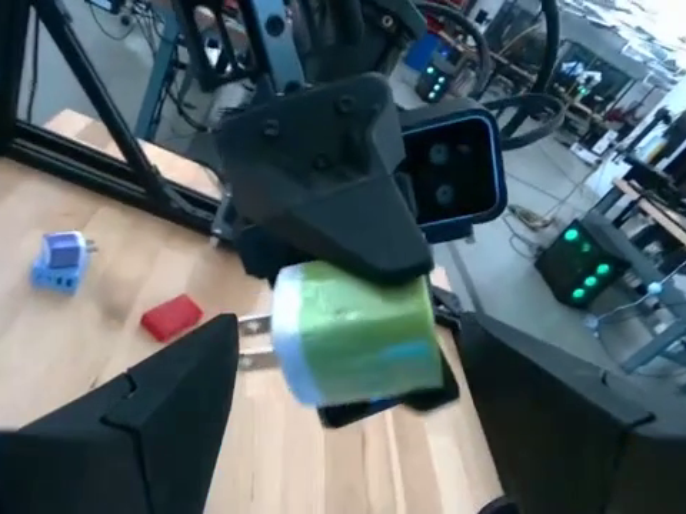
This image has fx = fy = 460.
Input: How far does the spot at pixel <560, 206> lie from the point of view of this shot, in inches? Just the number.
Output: 189.2
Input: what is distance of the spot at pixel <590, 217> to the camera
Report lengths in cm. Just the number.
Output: 365.6
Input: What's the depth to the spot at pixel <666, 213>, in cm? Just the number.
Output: 318.8
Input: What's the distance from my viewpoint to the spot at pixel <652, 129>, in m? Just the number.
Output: 3.909
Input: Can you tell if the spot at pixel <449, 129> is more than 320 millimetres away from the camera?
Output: no
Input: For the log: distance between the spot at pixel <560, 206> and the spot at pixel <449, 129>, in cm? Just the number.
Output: 510.6
